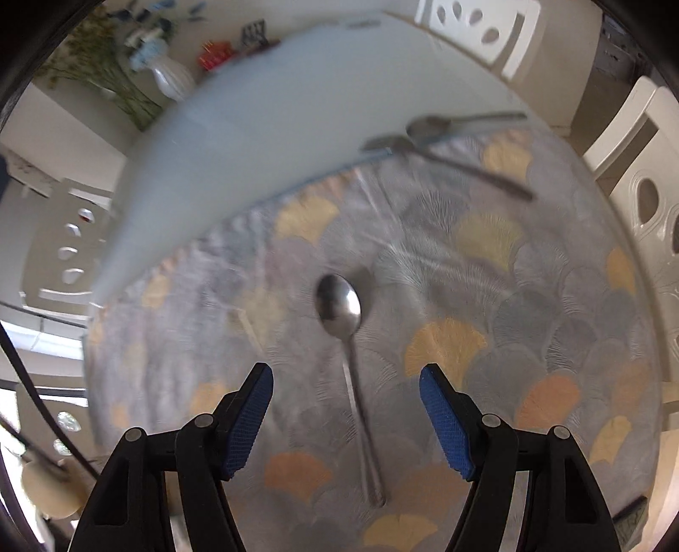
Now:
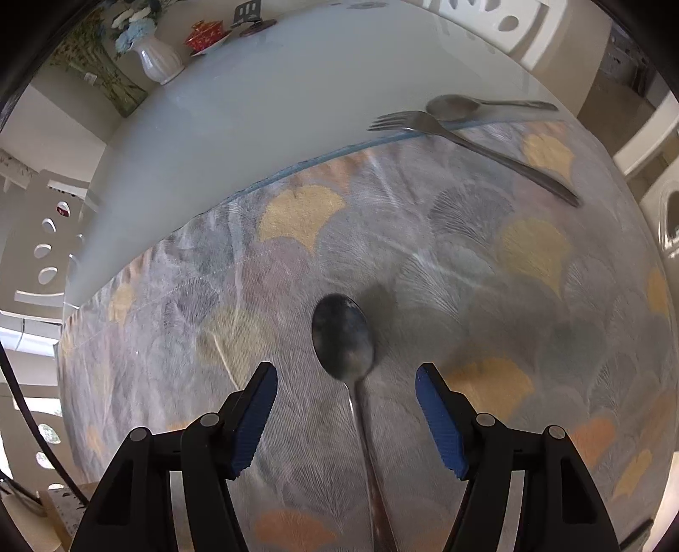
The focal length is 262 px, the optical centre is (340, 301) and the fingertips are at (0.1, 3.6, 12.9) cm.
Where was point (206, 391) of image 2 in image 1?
[233, 354]
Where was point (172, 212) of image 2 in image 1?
[193, 218]
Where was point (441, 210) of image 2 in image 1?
[410, 211]
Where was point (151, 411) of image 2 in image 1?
[182, 378]
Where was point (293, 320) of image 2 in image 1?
[301, 295]
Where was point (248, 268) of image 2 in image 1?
[268, 259]
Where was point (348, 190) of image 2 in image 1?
[341, 199]
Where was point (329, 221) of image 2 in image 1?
[327, 223]
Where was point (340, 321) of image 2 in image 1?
[335, 294]
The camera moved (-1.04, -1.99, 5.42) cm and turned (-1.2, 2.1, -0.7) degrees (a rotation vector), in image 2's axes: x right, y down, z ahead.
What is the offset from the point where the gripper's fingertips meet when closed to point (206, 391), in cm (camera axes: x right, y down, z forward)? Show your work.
In image 1: (233, 354)
Lens distortion: too large to triangulate
Estimated depth ≈ 15.1 cm
Right of the camera ≈ -9.0 cm
Down from the camera ≈ 6.1 cm
From the fingertips = (right, down, depth) - fingertips = (-9.0, 6.1, 15.1) - (0.1, 3.6, 12.9) = (-9.1, 2.5, 2.2) cm
Would the fingertips close on that exact spot? no
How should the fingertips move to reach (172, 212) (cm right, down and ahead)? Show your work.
In image 1: (193, 218)
Lens distortion: too large to triangulate
Estimated depth ≈ 20.1 cm
Right of the camera ≈ -16.0 cm
Down from the camera ≈ -8.4 cm
From the fingertips = (right, down, depth) - fingertips = (-16.0, -8.4, 20.1) - (0.1, 3.6, 12.9) = (-16.1, -12.0, 7.2) cm
Would the fingertips close on that exact spot? no
